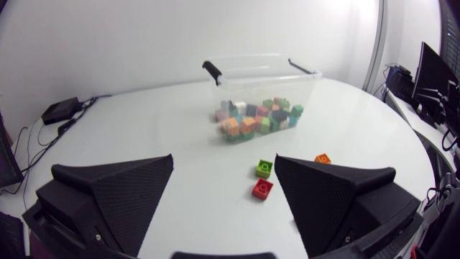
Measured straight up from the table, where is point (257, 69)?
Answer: 13.5 centimeters
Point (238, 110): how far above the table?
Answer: 10.6 centimeters
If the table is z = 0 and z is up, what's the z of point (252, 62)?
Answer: 15.9 centimeters
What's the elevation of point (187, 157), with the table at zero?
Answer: 0.0 centimeters
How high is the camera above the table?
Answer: 29.8 centimeters
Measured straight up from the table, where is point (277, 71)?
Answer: 12.5 centimeters
